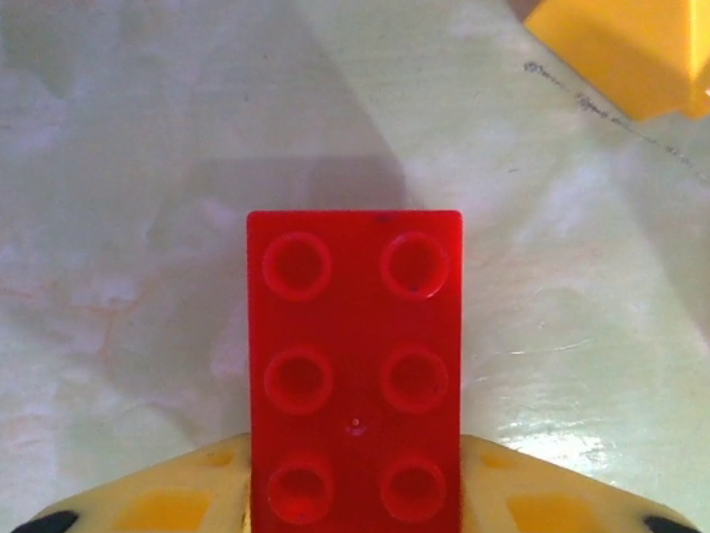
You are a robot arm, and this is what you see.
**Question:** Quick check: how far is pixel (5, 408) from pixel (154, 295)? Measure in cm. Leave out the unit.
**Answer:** 3.5

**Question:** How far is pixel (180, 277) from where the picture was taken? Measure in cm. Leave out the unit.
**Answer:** 9.4

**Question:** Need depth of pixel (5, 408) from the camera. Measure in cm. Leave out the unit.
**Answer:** 9.3

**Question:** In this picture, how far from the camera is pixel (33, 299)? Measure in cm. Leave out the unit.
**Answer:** 9.2

